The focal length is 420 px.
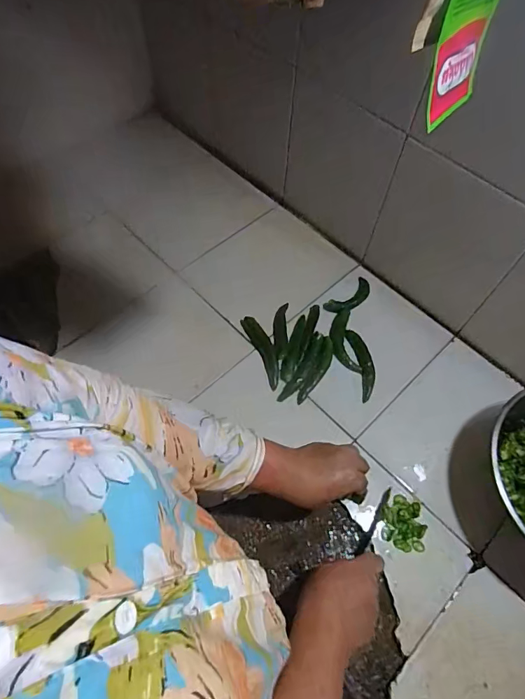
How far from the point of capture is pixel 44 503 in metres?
0.204

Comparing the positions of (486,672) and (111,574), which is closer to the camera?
(111,574)

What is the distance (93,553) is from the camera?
210mm

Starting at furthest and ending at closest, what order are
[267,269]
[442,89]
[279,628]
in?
[267,269] → [279,628] → [442,89]

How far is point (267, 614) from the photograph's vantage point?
33.7 centimetres

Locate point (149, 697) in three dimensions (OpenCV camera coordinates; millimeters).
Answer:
(-50, 153, 183)

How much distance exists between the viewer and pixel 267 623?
33.0 cm

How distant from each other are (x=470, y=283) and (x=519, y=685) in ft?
1.770

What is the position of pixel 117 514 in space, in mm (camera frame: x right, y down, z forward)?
(-80, 91, 230)

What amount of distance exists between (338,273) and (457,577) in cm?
48.6

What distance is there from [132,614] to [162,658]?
2.8 centimetres

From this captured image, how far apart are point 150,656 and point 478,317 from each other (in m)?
0.734

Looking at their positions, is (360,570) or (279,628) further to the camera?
(360,570)

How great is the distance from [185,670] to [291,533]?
13.66 inches

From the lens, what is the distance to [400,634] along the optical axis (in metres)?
0.479

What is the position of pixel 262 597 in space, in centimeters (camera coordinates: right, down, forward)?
(0.0, 20.5, 34.4)

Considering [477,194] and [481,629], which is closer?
[481,629]

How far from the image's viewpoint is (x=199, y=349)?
2.164ft

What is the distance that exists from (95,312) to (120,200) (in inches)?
11.87

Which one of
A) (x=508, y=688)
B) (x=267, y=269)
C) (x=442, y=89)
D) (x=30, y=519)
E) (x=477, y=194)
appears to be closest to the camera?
(x=30, y=519)

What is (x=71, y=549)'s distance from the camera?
203 mm

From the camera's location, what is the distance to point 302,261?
770mm

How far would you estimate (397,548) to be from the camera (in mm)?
522
